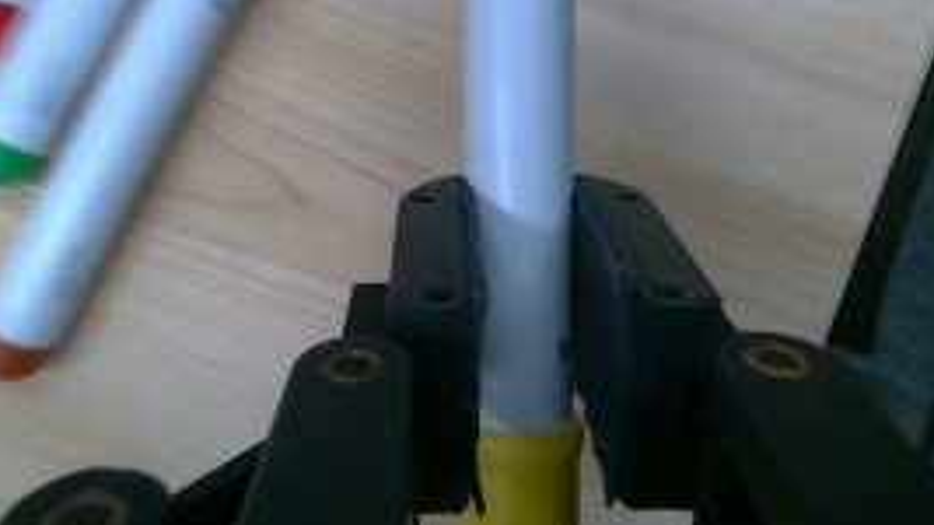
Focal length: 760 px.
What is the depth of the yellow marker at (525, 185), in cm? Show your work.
Real size: about 1.2 cm
Edge pixels: (473, 185), (568, 185)
Size in the image = 568 - 473 = 95 px
Distance = focal length * real size / size in the image = 760 * 1.2 / 95 = 9.6 cm
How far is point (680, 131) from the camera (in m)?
0.145
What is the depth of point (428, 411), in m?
0.075
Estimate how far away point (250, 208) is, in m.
0.150
